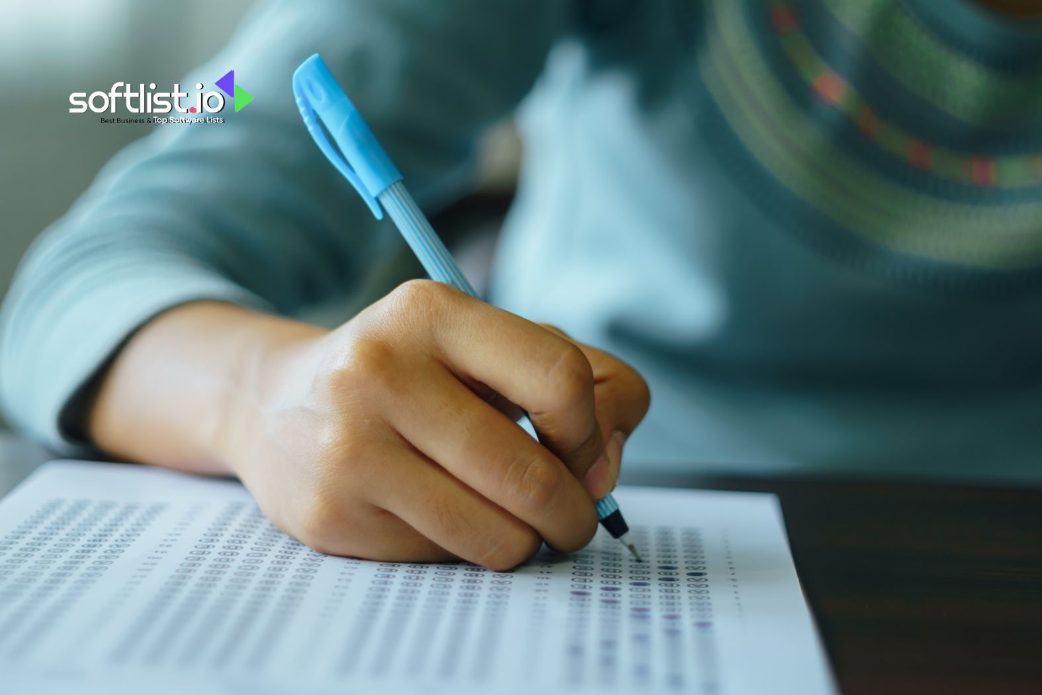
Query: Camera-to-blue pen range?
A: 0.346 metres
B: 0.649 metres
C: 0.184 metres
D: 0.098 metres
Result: A
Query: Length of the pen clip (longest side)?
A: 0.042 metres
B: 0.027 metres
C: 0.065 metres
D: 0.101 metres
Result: A
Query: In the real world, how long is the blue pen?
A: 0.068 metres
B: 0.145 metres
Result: B
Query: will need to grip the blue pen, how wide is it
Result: 0.010 metres
